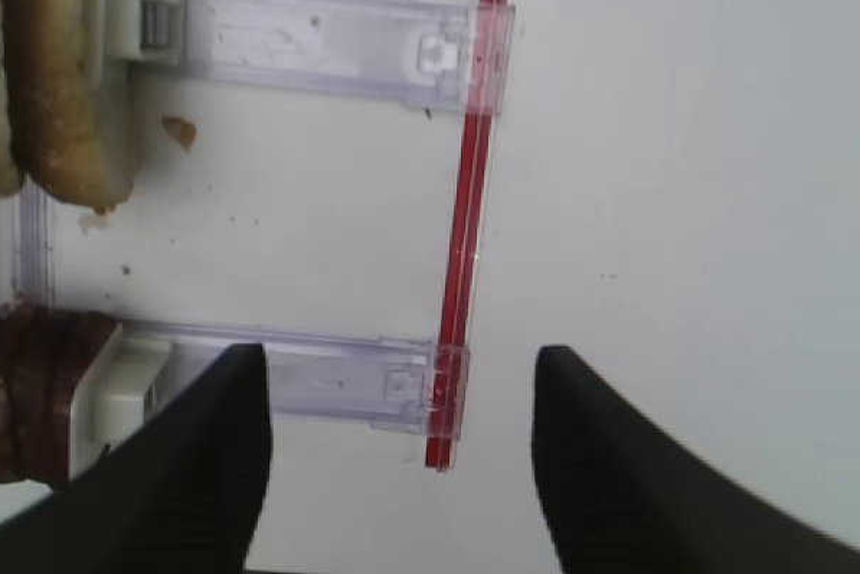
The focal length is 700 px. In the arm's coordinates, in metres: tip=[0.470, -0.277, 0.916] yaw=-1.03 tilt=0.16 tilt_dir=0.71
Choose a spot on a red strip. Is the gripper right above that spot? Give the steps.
Red strip: pixel (471, 185)
Where the gripper would land: (409, 203)
Gap right in the image ≈ 0.024 m
Gap up in the image ≈ 0.008 m
Image right, in the arm's axes = (cos(yaw), sin(yaw)) = (cos(-1.03), sin(-1.03)) = (0.515, -0.857)
Image up, in the arm's axes = (-sin(yaw), cos(yaw)) = (0.857, 0.515)
Move = gap right * image right + gap up * image up = 0.024 * (0.515, -0.857) + 0.008 * (0.857, 0.515) = (0.019, -0.016) m
New position = tip + move = (0.470, -0.277) + (0.019, -0.016) = (0.489, -0.293) m
Length of the move = sqrt(0.019^2 + (-0.016)^2) = 0.025 m
Lined up (within 0.02 m)? 0.025 >= 0.02, so no
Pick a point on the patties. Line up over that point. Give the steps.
Patties: pixel (3, 403)
Where the gripper would land: (409, 203)
Gap right in the image ≈ -0.126 m
Gap up in the image ≈ -0.053 m
Image right, in the arm's axes = (cos(yaw), sin(yaw)) = (cos(-1.03), sin(-1.03)) = (0.515, -0.857)
Image up, in the arm's axes = (-sin(yaw), cos(yaw)) = (0.857, 0.515)
Move = gap right * image right + gap up * image up = -0.126 * (0.515, -0.857) + (-0.053) * (0.857, 0.515) = (-0.110, 0.081) m
New position = tip + move = (0.470, -0.277) + (-0.110, 0.081) = (0.360, -0.196) m
Length of the move = sqrt((-0.110)^2 + 0.081^2) = 0.137 m
Already lined up (within 0.02 m)? 0.137 >= 0.02, so no
